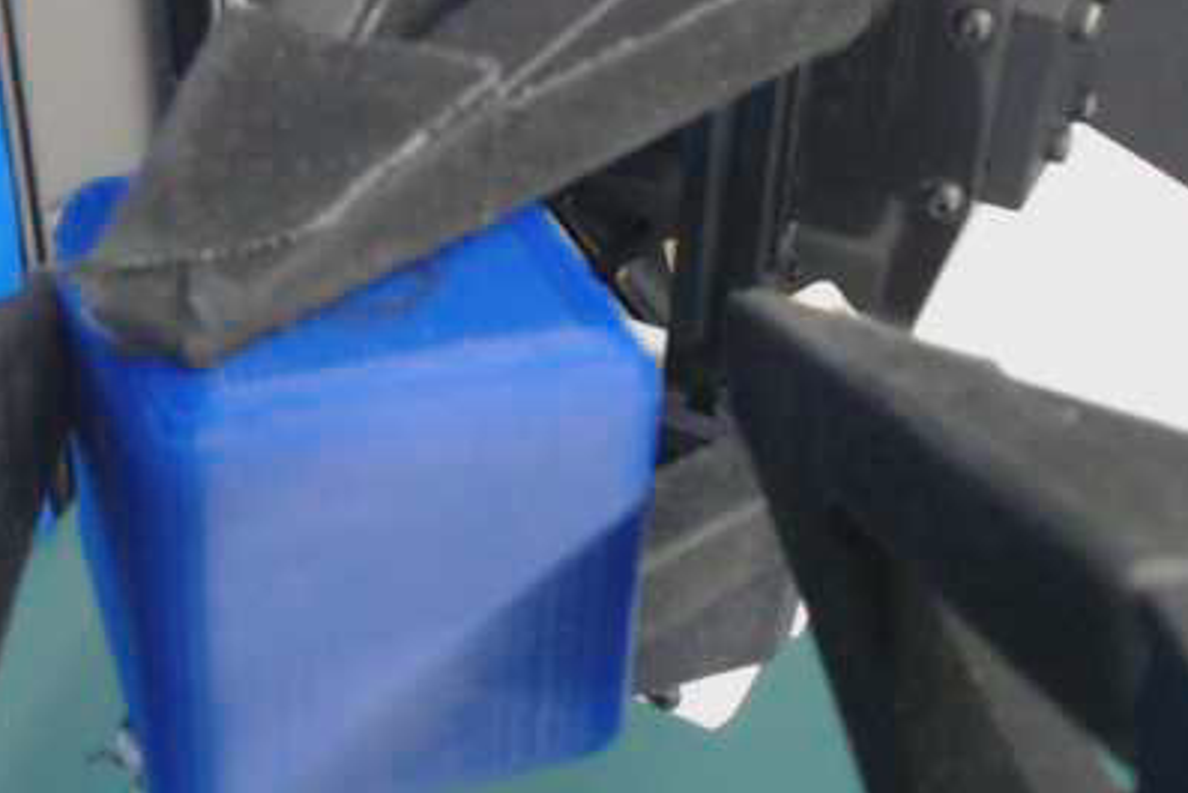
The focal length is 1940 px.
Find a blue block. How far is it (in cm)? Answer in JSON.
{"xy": [360, 531], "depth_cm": 13.9}
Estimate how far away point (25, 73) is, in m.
0.651
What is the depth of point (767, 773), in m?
0.658
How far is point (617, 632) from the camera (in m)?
0.153
